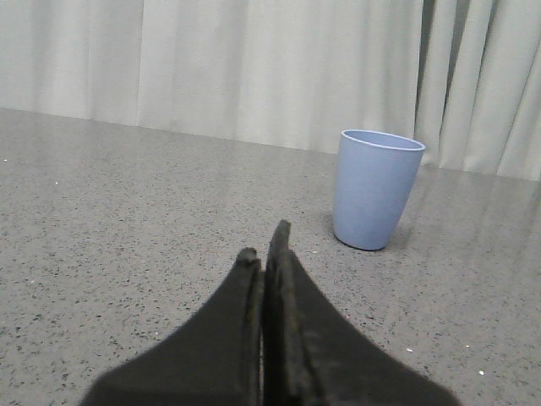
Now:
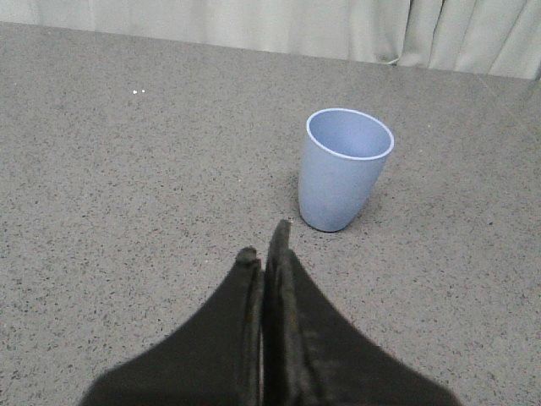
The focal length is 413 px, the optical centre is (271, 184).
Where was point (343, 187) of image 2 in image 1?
[381, 184]
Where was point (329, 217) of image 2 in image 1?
[366, 227]
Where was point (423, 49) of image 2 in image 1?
[432, 150]
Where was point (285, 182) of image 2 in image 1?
[316, 216]
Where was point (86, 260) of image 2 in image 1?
[121, 246]
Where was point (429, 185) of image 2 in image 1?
[461, 231]
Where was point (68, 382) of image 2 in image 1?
[93, 326]
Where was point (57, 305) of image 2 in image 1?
[88, 271]
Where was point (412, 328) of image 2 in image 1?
[473, 323]
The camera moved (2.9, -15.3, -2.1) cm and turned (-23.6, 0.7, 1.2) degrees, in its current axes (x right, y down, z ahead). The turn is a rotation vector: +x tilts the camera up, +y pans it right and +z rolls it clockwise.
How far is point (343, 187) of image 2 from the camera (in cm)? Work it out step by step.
Same point in image 1: (381, 184)
Lens distortion: small
With the camera's turn undone = (381, 184) rotated by (23.6, -0.7, -1.2) degrees = (383, 1)
Shift in y = 1 - 187 = -186 px
Pixels from centre = 1 - 184 = -183 px
Depth = (focal length * move down - pixels from centre * move ahead) / shift = (413 * (-15.3) - (-183) * (-2.1)) / (-186) = (-6318.9 - 384.3) / (-186) = -6703.2 / (-186) = 36.0 cm
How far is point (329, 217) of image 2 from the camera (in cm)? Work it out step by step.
Same point in image 1: (366, 227)
Lens distortion: small
With the camera's turn undone = (366, 227) rotated by (23.6, -0.7, -1.2) degrees = (364, 51)
Shift in y = 51 - 217 = -166 px
Pixels from centre = 51 - 184 = -133 px
Depth = (focal length * move down - pixels from centre * move ahead) / shift = (413 * (-15.3) - (-133) * (-2.1)) / (-166) = (-6318.9 - 279.3) / (-166) = -6598.2 / (-166) = 39.7 cm
